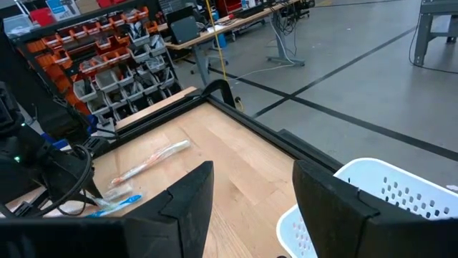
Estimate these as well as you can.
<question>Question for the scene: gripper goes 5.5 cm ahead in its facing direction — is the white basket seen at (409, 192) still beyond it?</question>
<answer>Yes</answer>
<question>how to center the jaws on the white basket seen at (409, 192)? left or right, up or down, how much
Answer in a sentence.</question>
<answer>Lining up the fingers on the white basket seen at (409, 192) means moving them 17.4 cm right and 8.7 cm down.</answer>
